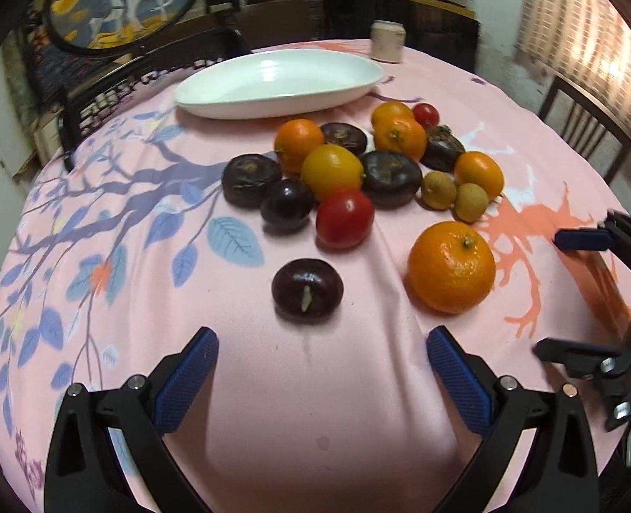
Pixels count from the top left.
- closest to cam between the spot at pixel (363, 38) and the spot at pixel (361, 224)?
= spot at pixel (361, 224)
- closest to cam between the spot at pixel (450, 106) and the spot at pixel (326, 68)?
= spot at pixel (450, 106)
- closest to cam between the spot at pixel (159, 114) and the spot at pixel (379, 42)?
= spot at pixel (159, 114)
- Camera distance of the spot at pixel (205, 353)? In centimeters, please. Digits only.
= 9.6
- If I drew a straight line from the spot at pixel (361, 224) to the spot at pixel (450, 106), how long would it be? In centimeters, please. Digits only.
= 26.9
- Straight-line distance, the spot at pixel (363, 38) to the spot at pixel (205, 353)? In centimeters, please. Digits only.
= 129.9
